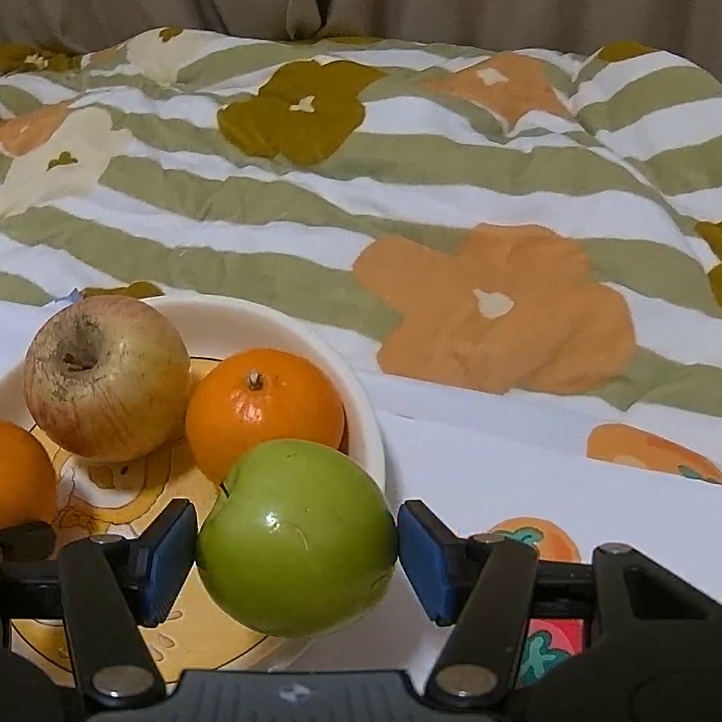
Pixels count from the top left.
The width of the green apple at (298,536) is 4 centimetres.
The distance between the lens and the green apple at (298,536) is 12 centimetres.
